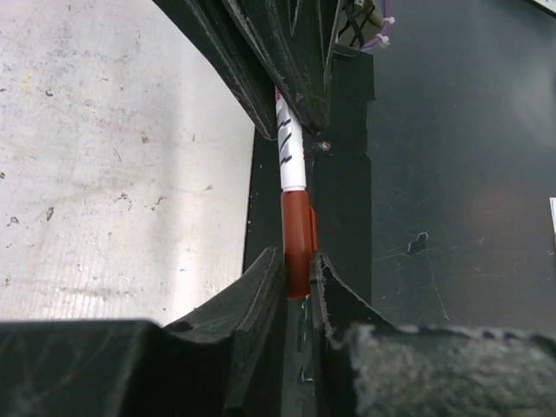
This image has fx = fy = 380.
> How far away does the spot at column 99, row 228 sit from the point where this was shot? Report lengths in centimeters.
31.7 centimeters from the camera.
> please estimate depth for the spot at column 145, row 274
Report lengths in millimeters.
The camera is 319 millimeters from the spot at column 145, row 274.
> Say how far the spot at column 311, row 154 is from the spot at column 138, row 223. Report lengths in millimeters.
Looks like 180 millimeters.
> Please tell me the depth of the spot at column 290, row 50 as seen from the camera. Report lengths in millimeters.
Around 134 millimeters.
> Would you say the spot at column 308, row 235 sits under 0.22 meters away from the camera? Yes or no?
Yes.
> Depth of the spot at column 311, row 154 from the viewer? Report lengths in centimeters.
It's roughly 39.2 centimeters from the lens.
